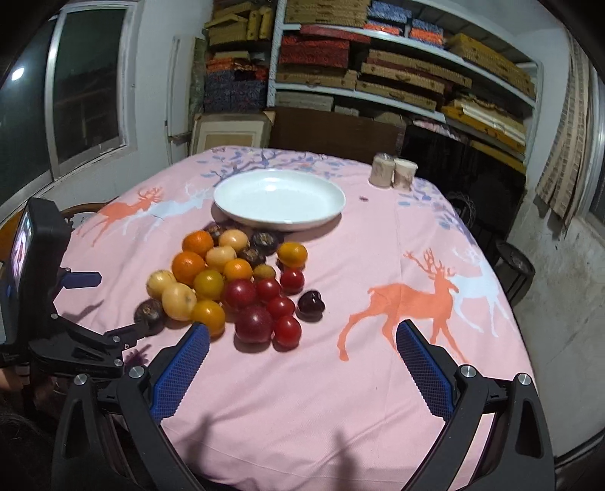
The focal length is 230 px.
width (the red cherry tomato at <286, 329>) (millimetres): 27
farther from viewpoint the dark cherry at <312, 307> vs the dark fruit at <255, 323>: dark cherry
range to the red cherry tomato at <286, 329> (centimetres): 21.7
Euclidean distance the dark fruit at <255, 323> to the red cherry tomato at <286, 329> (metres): 0.031
